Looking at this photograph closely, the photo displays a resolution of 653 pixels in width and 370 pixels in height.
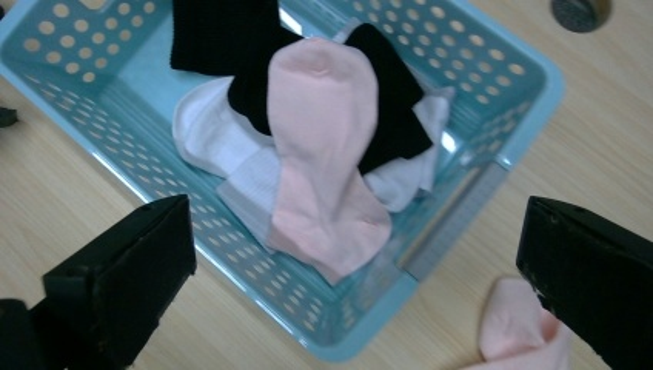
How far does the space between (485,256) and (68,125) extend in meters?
0.30

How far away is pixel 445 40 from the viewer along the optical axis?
0.23 metres

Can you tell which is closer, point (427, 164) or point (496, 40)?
point (496, 40)

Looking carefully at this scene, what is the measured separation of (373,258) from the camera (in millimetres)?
260

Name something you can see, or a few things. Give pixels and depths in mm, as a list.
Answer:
- basket [532, 76]: 197 mm
- pink sock [324, 154]: 233 mm

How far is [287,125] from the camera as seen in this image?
0.776 feet

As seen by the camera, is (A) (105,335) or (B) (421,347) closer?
(A) (105,335)

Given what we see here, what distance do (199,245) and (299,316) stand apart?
2.80 inches

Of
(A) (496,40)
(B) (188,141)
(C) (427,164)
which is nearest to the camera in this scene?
(A) (496,40)

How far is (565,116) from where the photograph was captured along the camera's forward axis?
0.874ft

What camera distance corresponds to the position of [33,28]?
21.6 centimetres

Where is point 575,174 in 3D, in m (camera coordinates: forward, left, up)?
(0.262, -0.196, 0.008)

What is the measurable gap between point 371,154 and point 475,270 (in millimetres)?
123

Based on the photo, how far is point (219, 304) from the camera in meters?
0.27

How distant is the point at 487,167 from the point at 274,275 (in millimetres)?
149

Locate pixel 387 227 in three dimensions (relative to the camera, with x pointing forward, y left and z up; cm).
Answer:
(25.5, -4.7, -3.2)

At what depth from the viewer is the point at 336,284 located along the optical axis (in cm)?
26.0

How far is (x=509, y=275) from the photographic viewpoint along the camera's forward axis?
25.7 centimetres
